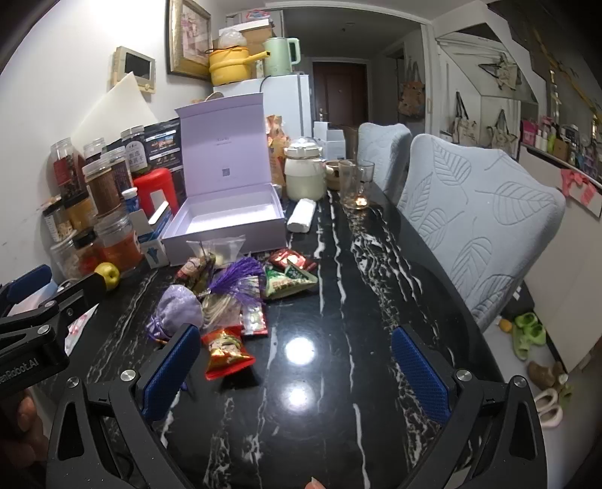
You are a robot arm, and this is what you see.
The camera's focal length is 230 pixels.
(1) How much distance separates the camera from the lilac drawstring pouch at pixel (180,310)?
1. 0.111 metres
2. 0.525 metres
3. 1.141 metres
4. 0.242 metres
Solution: 4
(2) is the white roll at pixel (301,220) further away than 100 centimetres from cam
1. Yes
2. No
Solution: 2
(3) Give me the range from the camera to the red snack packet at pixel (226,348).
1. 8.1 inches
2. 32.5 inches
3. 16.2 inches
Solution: 1
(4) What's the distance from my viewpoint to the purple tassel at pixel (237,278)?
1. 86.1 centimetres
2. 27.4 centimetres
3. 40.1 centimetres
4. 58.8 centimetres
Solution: 2
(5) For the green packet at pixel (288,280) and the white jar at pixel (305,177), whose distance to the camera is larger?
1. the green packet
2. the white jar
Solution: 2
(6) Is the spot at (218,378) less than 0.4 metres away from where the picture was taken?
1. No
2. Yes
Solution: 2
